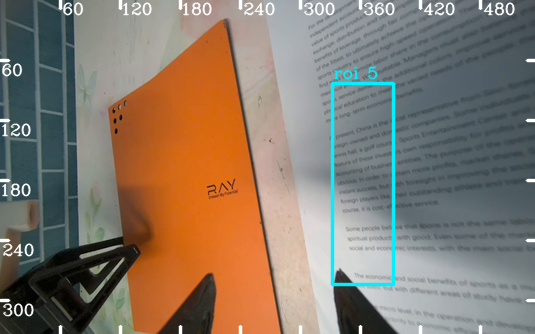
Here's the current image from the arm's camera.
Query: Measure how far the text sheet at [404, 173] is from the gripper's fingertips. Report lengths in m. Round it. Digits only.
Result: 0.10
